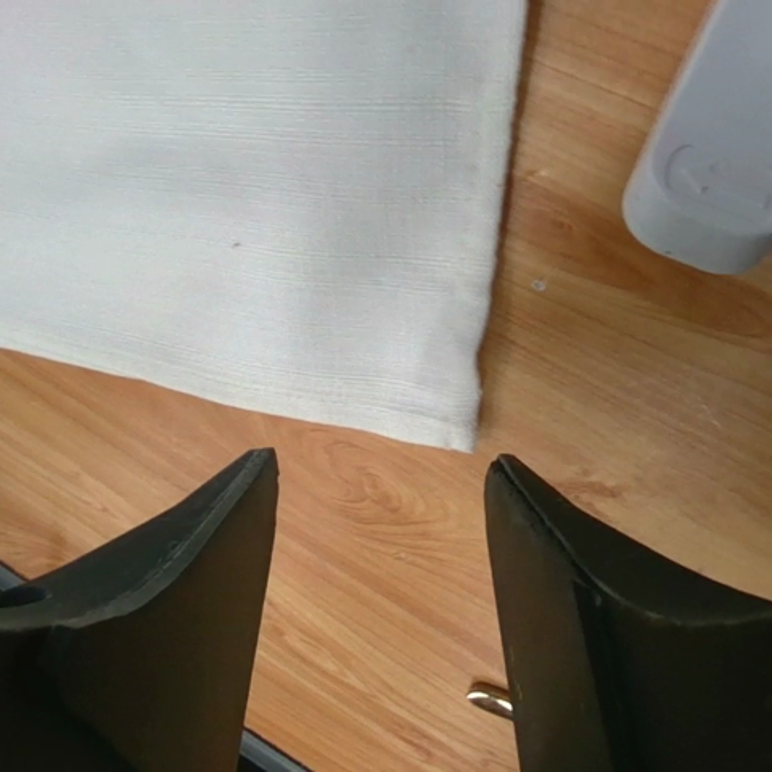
- tcp to the cloth at column 163, row 192 along the approach axis, how far
Give it in cm.
- The cloth at column 163, row 192: 9.1 cm.
- What side-to-side motion aligns the claw with the cloth at column 163, row 192 in cm?
- Just about 6.4 cm to the left.
